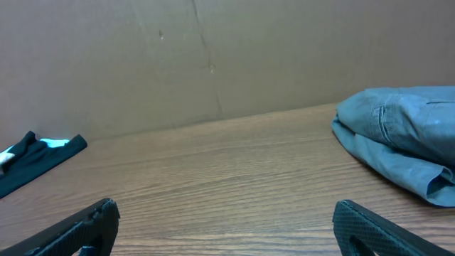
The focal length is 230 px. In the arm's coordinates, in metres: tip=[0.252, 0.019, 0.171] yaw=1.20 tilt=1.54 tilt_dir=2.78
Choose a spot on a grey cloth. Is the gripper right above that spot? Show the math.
Grey cloth: pixel (394, 121)
Going straight down, the gripper lands: below the picture
Error right in the picture ~ 0.215 m
Error up in the picture ~ 0.221 m
Picture right, in the arm's axes = (cos(yaw), sin(yaw)) = (cos(1.20), sin(1.20)) = (0.362, 0.932)
Picture up, in the arm's axes = (-sin(yaw), cos(yaw)) = (-0.932, 0.362)
Move = error right * picture right + error up * picture up = 0.215 * (0.362, 0.932) + 0.221 * (-0.932, 0.362) = (-0.128, 0.280) m
New position = tip + move = (0.252, 0.019) + (-0.128, 0.280) = (0.124, 0.299) m
Length of the move = sqrt((-0.128)**2 + 0.280**2) = 0.308 m
Lined up (within 0.02 m)? 0.308 >= 0.02, so no
